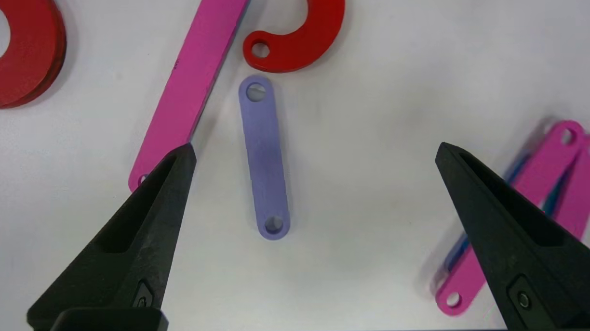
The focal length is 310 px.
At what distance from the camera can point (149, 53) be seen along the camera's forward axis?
16.0 centimetres

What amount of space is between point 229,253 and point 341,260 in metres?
0.064

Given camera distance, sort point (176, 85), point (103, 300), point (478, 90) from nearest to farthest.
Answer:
point (103, 300)
point (176, 85)
point (478, 90)

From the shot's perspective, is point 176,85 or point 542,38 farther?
point 542,38

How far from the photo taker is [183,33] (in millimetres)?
161

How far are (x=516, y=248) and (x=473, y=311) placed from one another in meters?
0.143

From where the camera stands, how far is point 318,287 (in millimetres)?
180

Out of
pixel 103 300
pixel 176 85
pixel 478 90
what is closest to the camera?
pixel 103 300

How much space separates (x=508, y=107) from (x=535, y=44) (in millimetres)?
40

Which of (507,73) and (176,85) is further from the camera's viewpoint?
(507,73)

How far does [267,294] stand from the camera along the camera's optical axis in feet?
0.583

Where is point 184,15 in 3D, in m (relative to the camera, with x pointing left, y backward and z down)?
(0.057, -0.160, -0.078)

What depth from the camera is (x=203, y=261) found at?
17.3 cm

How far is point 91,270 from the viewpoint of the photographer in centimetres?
6.9

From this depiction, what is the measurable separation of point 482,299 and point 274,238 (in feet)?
0.449

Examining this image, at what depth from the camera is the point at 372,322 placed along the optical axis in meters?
0.185

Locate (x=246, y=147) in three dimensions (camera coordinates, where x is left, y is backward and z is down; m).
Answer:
(0.026, -0.164, -0.009)

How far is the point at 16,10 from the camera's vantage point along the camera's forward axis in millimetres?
145

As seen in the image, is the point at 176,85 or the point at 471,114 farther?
the point at 471,114

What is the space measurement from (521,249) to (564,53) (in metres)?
0.171

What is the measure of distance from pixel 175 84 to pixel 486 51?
17.3cm

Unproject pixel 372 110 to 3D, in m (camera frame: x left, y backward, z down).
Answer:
(-0.043, -0.173, -0.030)

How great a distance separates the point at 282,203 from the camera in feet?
0.552
